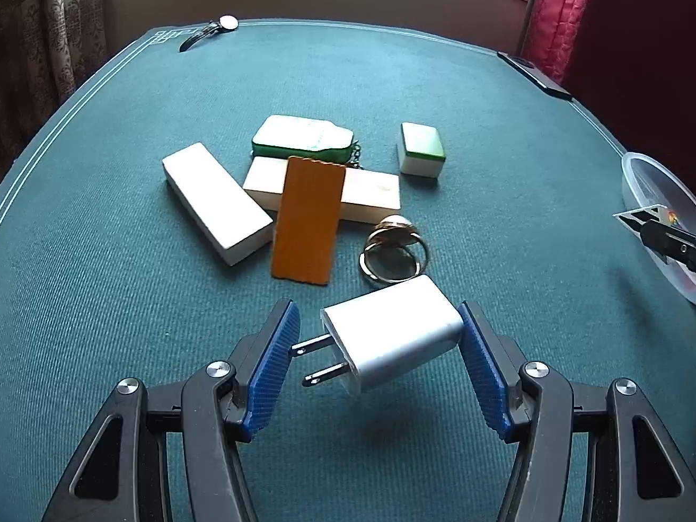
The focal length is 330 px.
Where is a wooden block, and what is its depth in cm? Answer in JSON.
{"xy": [308, 215], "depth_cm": 15.7}
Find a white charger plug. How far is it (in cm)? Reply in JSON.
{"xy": [388, 332], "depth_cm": 10.3}
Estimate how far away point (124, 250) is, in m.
0.15
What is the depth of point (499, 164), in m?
0.27
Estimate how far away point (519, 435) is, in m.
0.06
